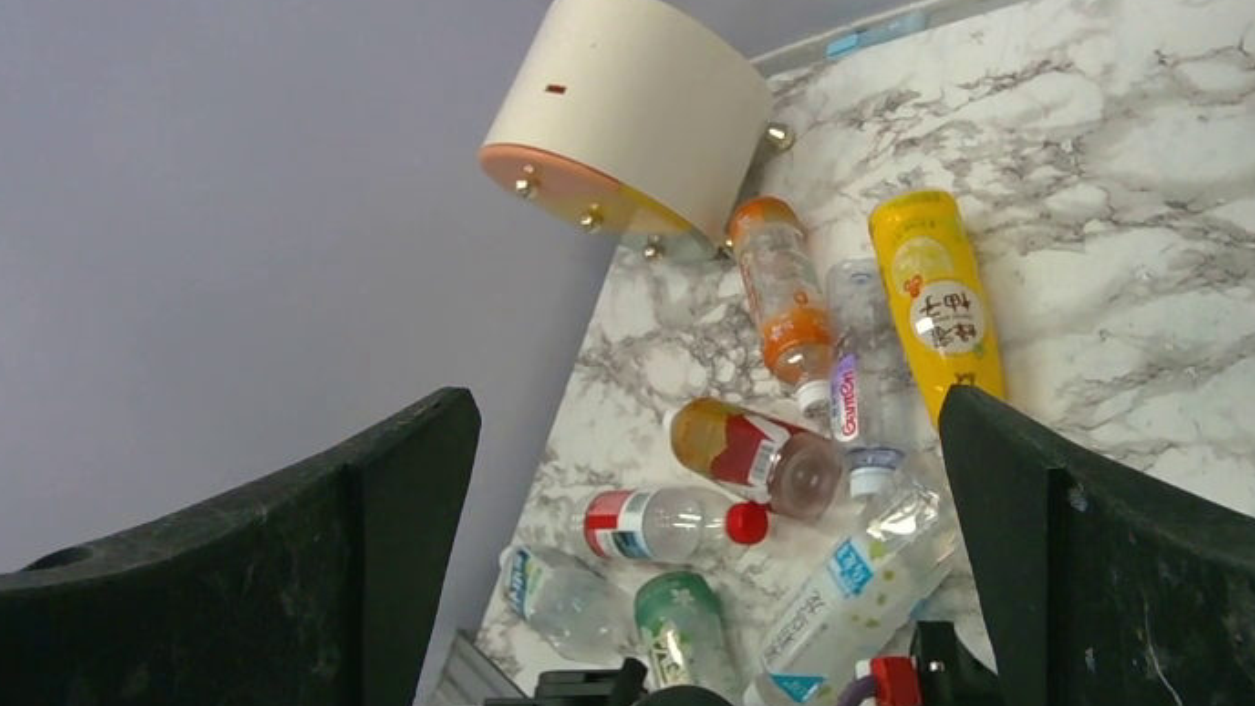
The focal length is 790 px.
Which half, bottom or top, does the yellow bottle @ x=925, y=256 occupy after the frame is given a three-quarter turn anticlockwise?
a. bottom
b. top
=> a.
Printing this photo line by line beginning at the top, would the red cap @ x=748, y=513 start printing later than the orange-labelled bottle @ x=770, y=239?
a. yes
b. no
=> a.
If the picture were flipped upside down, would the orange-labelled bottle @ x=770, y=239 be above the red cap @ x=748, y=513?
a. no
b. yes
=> a.
